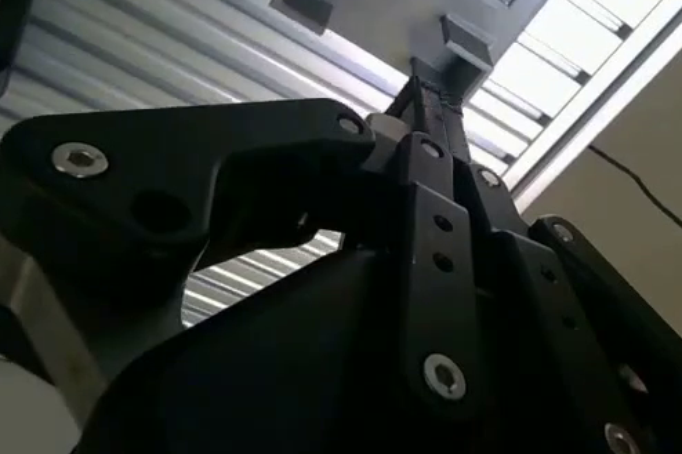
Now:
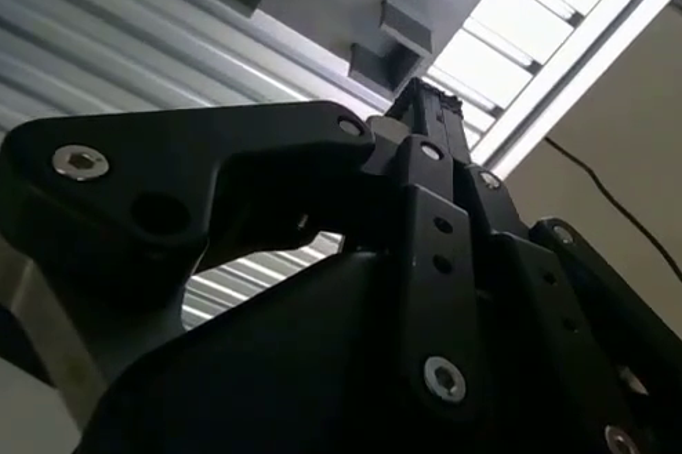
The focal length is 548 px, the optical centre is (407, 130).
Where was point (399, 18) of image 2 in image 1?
[458, 33]
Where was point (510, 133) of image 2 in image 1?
[556, 140]
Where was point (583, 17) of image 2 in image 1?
[631, 30]
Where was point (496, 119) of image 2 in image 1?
[544, 127]
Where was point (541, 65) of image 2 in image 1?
[590, 76]
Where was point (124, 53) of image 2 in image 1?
[189, 67]
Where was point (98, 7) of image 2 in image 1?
[166, 24]
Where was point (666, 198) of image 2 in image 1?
[677, 195]
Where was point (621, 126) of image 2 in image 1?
[634, 125]
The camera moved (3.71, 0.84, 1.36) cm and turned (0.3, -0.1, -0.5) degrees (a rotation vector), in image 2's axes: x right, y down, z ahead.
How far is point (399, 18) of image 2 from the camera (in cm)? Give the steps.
Match in image 1: (458, 33)
Lens distortion: small
Without the rotation = (458, 33) rotated by (-0.3, 0.1, 0.5) degrees = (460, 36)
Disparity in x = 460 - 399 = 61 px
Pixels from centre = 460 - 407 = 53 px
Depth = (focal length * move right - pixels from centre * move ahead) / disparity = (548 * 3.71 - 53 * 1.36) / 61 = (2033.08 - 72.08) / 61 = 1961 / 61 = 32.1 cm
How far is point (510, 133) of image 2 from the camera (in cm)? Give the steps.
Match in image 1: (556, 140)
Lens distortion: small
Without the rotation = (556, 140) rotated by (-0.3, 0.1, 0.5) degrees = (557, 144)
Disparity in x = 557 - 510 = 47 px
Pixels from centre = 557 - 407 = 150 px
Depth = (focal length * move right - pixels from centre * move ahead) / disparity = (548 * 3.71 - 150 * 1.36) / 47 = (2033.08 - 204) / 47 = 1829.08 / 47 = 38.9 cm
